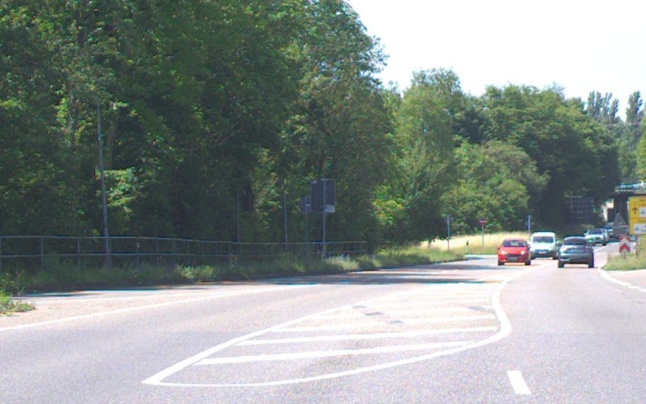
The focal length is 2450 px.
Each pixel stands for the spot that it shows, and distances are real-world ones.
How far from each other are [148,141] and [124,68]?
9262 millimetres

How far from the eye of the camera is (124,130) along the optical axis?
73.7 meters

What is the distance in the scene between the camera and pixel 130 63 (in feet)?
240

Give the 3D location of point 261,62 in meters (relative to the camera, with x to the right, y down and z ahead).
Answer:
(-2.00, -4.50, 79.70)

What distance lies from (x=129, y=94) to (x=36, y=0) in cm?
399

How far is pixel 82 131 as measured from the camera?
66.4 m

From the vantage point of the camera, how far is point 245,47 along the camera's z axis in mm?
77757

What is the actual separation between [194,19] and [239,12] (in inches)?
56.9

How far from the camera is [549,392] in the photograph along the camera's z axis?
20369 mm

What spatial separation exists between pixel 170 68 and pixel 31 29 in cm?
430

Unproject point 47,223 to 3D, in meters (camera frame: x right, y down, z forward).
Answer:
(-7.46, 0.57, 66.37)

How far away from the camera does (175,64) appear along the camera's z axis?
73271mm

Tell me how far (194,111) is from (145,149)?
2027 millimetres

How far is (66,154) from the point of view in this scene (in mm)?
67601

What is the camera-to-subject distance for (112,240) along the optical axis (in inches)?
2849

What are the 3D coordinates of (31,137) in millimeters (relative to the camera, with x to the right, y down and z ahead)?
(-7672, -1685, 64450)

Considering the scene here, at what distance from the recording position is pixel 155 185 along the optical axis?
76.6m
